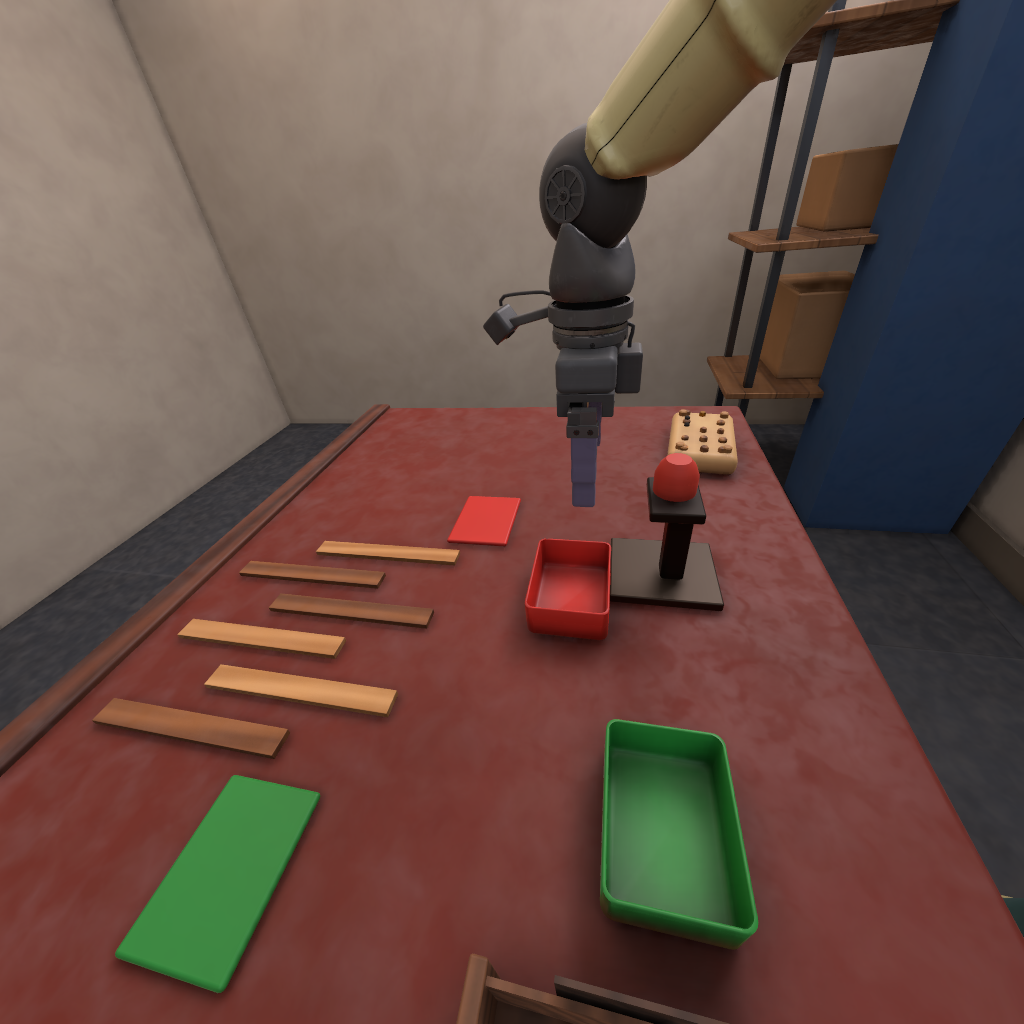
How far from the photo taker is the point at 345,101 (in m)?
1.968

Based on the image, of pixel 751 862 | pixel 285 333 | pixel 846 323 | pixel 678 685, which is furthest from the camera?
pixel 285 333

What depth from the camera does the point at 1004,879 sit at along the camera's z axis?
840 millimetres

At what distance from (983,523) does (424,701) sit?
2.013m

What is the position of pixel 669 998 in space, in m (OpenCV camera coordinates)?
(0.106, 0.327, 0.287)

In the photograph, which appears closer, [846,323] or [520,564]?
[520,564]

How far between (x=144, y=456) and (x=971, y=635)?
133.21 inches

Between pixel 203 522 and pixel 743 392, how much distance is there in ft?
8.382

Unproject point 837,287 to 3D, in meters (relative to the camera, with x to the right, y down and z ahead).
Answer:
(1.200, -0.827, 1.578)

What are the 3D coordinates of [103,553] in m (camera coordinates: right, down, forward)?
(-1.899, 0.193, 1.990)

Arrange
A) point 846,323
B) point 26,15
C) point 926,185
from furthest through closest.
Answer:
point 26,15, point 846,323, point 926,185

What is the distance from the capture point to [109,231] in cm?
195.5

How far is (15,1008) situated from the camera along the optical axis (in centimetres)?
31.2

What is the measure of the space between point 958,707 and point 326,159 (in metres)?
3.218

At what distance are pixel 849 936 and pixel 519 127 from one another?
8.439 feet

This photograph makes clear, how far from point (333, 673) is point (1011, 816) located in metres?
1.424

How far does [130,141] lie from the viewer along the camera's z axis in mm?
2021

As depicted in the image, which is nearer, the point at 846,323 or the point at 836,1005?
the point at 836,1005

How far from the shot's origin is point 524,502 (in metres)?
0.773

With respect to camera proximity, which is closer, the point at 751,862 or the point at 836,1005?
the point at 836,1005

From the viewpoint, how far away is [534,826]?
37.3 cm

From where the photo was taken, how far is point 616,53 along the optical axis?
1.708 m

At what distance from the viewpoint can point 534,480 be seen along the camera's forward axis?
83.1 cm
